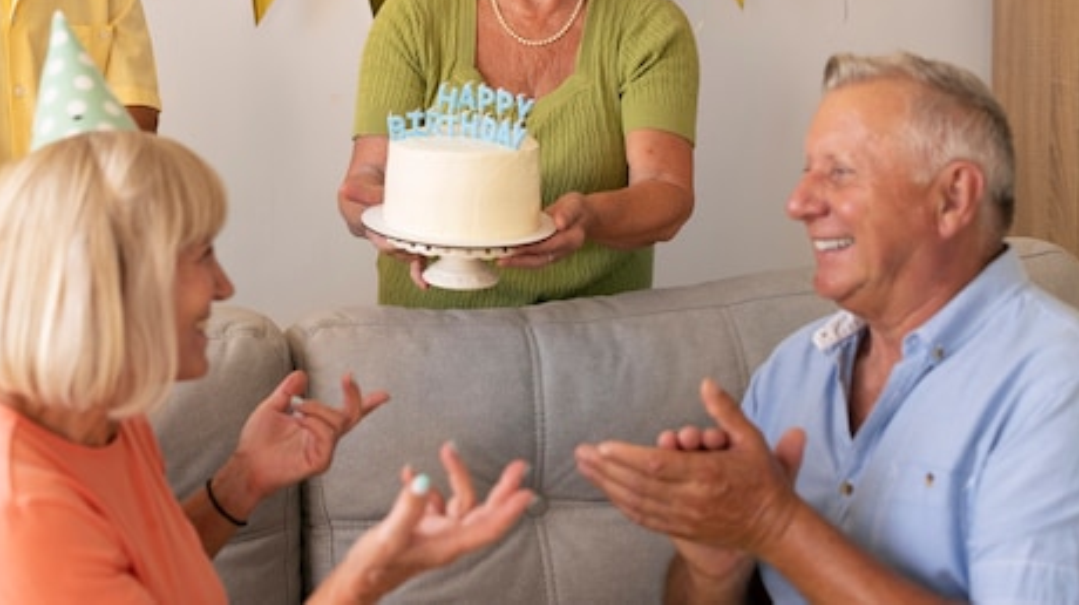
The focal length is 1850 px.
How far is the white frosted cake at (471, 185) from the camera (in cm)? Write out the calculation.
Edge pixels: (382, 193), (541, 193)
Physical size ~ 19.0 cm
Size in pixels = 541 - 382 = 159 px
Distance = focal length * physical size / size in pixels = 1850 * 19.0 / 159 = 221.1 cm
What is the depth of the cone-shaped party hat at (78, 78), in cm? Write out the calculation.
Edge pixels: (56, 10), (56, 142)
Physical size ~ 11.6 cm
Size in pixels = 142 - 10 = 132 px
Distance = focal length * physical size / size in pixels = 1850 * 11.6 / 132 = 162.6 cm
